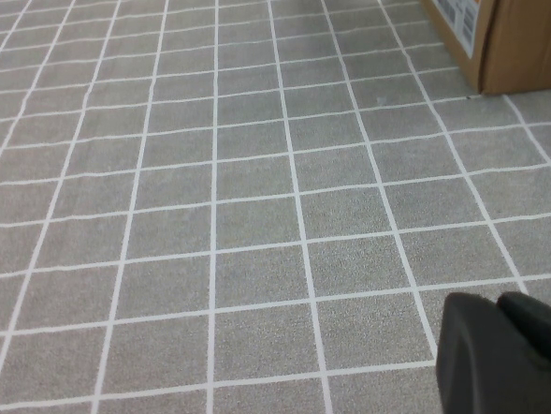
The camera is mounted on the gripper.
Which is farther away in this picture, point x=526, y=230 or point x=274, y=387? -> point x=526, y=230
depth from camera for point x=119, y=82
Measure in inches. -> 17.5 inches
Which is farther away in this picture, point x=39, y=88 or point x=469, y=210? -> point x=39, y=88
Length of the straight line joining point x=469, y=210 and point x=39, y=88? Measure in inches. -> 13.1 inches
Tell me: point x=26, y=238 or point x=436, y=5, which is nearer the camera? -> point x=26, y=238
